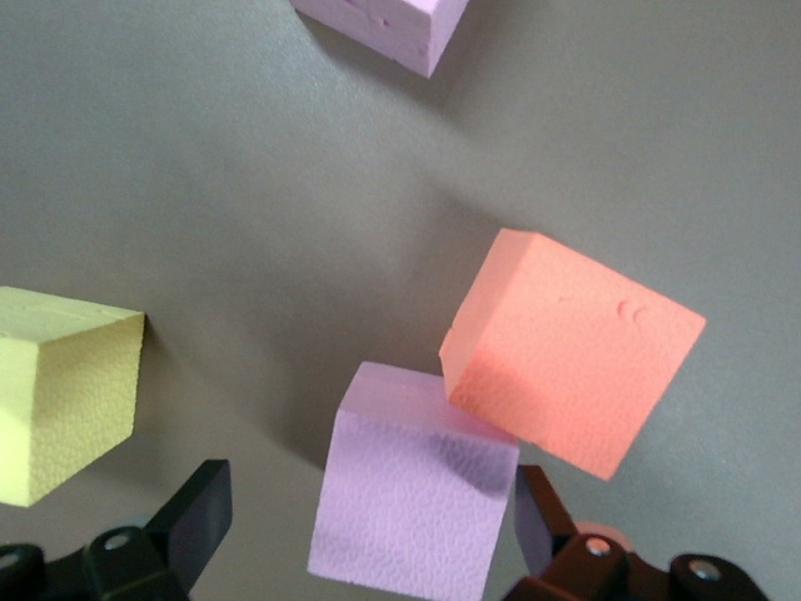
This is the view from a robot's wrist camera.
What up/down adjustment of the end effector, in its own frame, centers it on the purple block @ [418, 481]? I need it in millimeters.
up 7 millimeters

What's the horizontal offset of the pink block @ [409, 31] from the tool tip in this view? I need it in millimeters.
right 12 millimeters

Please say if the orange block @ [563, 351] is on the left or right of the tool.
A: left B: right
B

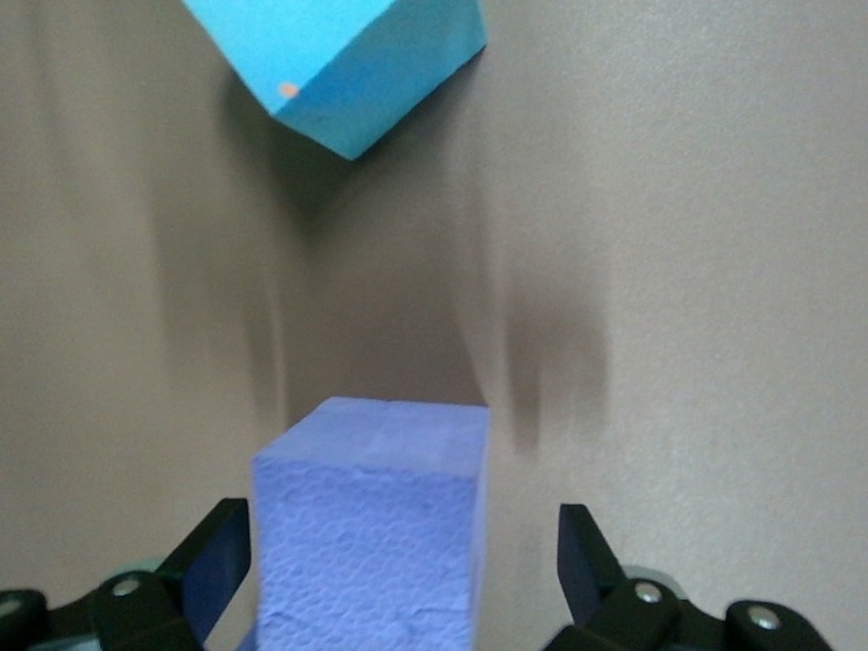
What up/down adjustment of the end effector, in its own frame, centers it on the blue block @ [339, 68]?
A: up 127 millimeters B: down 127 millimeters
A

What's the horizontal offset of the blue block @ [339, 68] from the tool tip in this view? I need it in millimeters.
left 13 millimeters

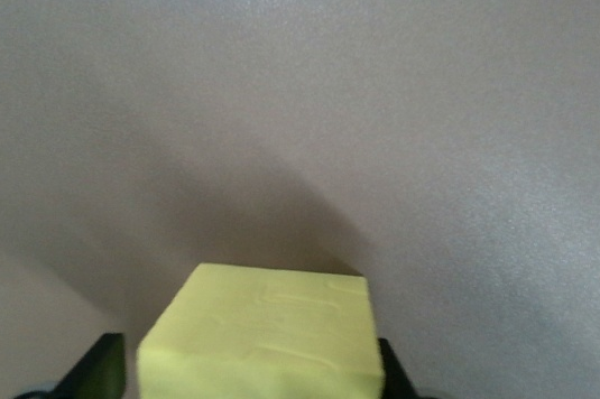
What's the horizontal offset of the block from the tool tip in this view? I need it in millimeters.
right 7 millimeters

